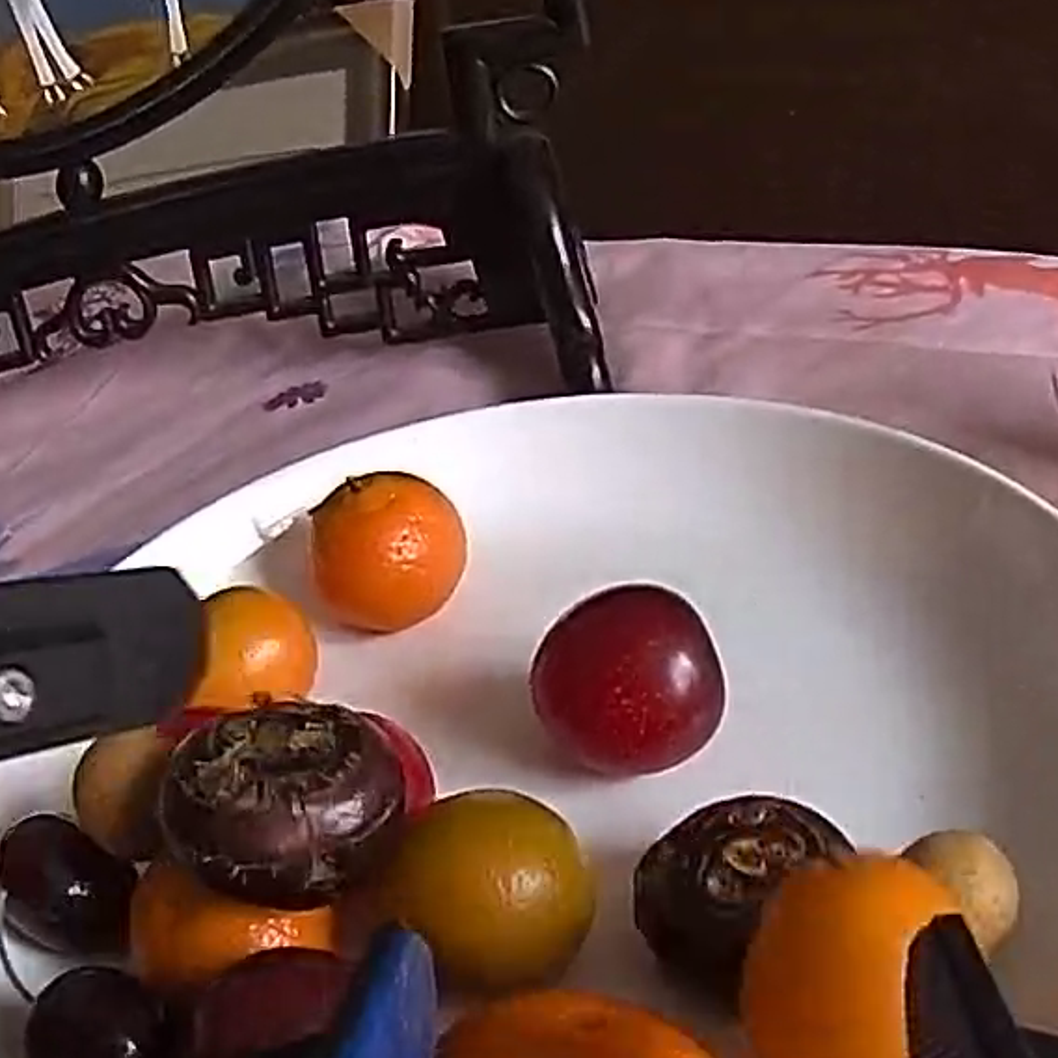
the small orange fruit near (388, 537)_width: 3.8 cm.
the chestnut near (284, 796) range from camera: 16.9 cm.
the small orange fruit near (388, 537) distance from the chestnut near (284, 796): 10.9 cm.
